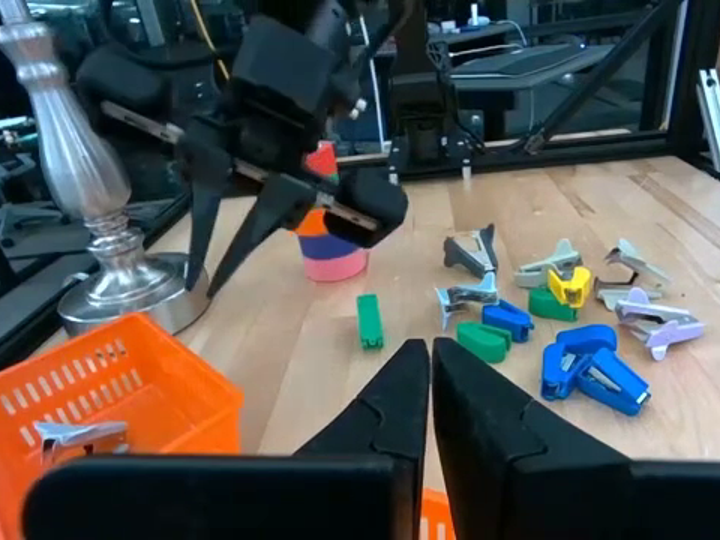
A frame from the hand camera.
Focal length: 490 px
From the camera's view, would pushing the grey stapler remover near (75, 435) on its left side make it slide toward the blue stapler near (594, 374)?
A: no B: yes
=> B
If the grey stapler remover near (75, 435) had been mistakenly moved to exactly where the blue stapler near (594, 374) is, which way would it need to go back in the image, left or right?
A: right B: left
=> B
